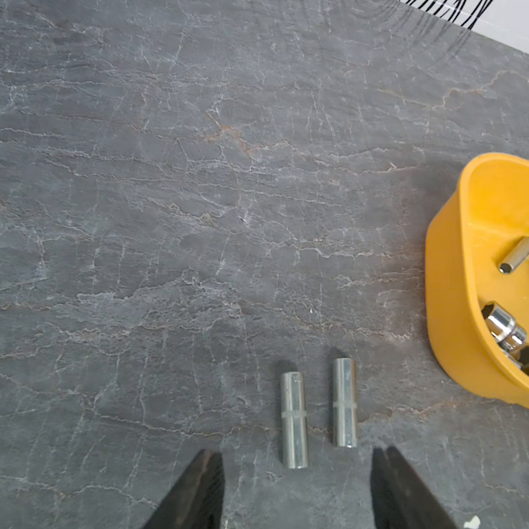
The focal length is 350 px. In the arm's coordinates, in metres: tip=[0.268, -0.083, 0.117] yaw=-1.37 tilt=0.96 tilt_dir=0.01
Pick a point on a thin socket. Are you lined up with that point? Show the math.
Thin socket: pixel (294, 397)
Where the gripper would land, going straight down: (243, 457)
Error right in the picture: about 0.026 m
Error up in the picture: about 0.029 m
Picture right, in the arm's axes = (cos(yaw), sin(yaw)) = (cos(-1.37), sin(-1.37)) = (0.199, -0.980)
Picture up, in the arm's axes = (-sin(yaw), cos(yaw)) = (0.980, 0.199)
Move = error right * picture right + error up * picture up = 0.026 * (0.199, -0.980) + 0.029 * (0.980, 0.199) = (0.034, -0.020) m
New position = tip + move = (0.268, -0.083) + (0.034, -0.020) = (0.302, -0.103) m
Length of the move = sqrt(0.034^2 + (-0.020)^2) = 0.039 m
Lined up (within 0.02 m)? 0.039 >= 0.02, so no
